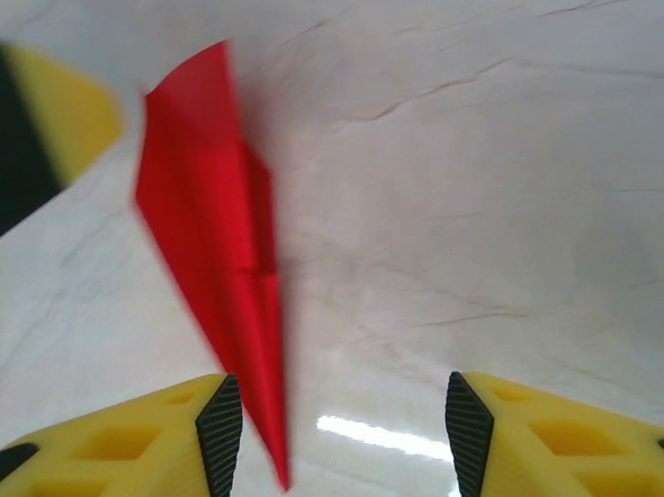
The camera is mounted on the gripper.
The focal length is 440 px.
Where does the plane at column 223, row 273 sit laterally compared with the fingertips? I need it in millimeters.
For the plane at column 223, row 273: 52 millimeters to the left.
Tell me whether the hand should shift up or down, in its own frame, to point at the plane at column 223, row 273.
In the gripper's frame, the vertical direction toward the plane at column 223, row 273 is down.
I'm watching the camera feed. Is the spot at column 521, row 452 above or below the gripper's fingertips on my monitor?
In the image, the spot at column 521, row 452 is below the gripper's fingertips.
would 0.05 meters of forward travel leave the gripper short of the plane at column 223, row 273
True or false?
True.
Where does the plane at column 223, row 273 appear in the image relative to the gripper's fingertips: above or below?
In the image, the plane at column 223, row 273 is above the gripper's fingertips.
